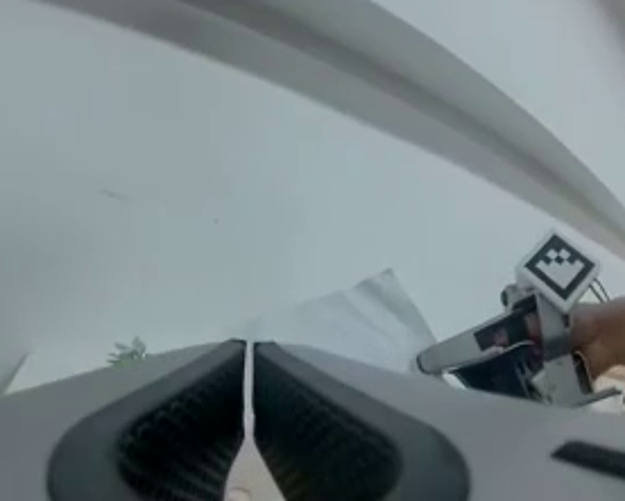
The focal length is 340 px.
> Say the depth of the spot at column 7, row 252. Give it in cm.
It's about 40.0 centimeters away.
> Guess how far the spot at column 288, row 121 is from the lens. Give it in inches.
Maybe 24.7 inches.
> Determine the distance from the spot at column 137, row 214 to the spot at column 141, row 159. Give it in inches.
Roughly 3.6 inches in a straight line.
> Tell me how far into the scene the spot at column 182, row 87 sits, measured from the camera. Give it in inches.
Depth: 20.2 inches.
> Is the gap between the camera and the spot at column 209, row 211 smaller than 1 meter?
yes
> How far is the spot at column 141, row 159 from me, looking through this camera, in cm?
Approximately 49.4 centimeters.
